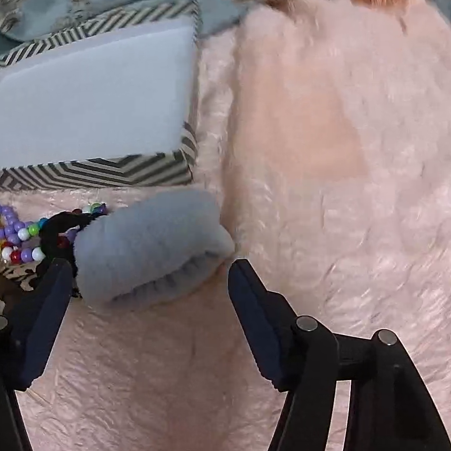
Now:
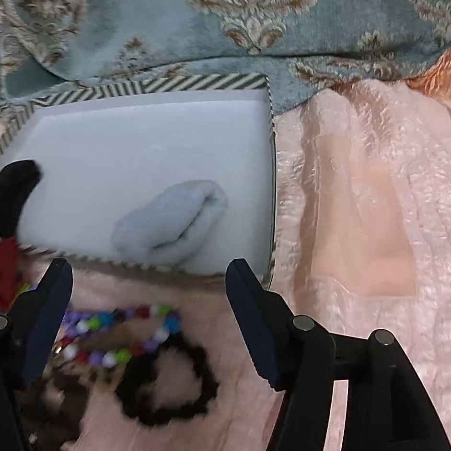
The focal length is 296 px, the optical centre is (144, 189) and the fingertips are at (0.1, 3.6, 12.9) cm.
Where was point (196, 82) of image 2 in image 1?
[131, 17]
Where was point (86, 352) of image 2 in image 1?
[19, 250]
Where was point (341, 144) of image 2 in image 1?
[268, 45]
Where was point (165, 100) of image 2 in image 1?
[108, 40]
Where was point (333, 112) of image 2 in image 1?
[264, 22]
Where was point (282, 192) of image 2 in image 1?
[211, 94]
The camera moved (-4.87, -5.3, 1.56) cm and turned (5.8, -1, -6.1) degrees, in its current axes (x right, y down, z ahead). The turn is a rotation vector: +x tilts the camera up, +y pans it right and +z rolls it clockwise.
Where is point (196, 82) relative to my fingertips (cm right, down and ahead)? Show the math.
Match in image 1: (131, 17)
Lens distortion: too large to triangulate
Depth ≈ 32.2 cm
Right of the camera ≈ 5.9 cm
Down from the camera ≈ -12.4 cm
Offset = (right, down, depth) − fingertips = (5.9, -12.4, 32.2) − (0.1, 3.6, 12.9) = (5.8, -16.0, 19.3) cm
Between the fingers? no
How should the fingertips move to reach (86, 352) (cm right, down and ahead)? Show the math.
Match in image 1: (19, 250)
Lens distortion: too large to triangulate
Depth ≈ 16.9 cm
Right of the camera ≈ -3.8 cm
Down from the camera ≈ 10.6 cm
Offset = (right, down, depth) − fingertips = (-3.8, 10.6, 16.9) − (0.1, 3.6, 12.9) = (-3.9, 7.0, 4.0) cm
Between the fingers? no
